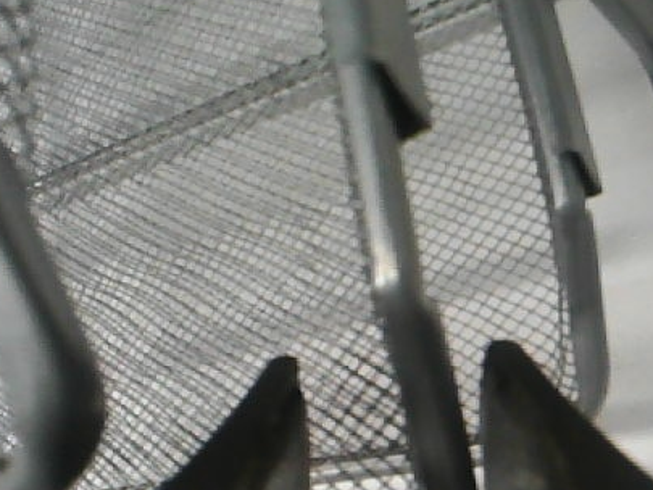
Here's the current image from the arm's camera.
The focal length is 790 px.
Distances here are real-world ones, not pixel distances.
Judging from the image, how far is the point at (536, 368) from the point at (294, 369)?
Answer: roughly 3.2 cm
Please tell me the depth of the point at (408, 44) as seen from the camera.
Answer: roughly 9.4 cm
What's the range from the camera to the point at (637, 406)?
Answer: roughly 19.8 cm
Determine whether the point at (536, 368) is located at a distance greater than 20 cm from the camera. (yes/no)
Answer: no
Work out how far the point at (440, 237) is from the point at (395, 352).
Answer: roughly 14.2 cm
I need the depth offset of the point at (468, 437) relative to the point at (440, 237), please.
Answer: roughly -13.4 cm
